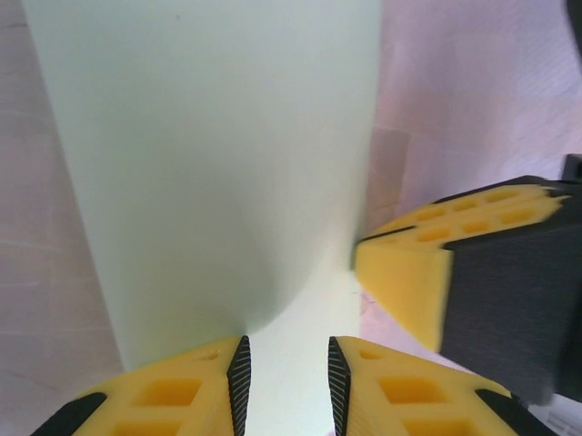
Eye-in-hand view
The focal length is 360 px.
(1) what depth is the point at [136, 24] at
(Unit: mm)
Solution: 69 mm
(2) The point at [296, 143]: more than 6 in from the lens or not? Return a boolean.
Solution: false
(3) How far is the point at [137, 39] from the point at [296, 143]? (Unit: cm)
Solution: 4.8 cm
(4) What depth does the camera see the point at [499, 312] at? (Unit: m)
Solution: 0.098 m
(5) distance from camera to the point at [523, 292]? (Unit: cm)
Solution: 9.5 cm
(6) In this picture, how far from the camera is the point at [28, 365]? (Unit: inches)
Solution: 2.9 in
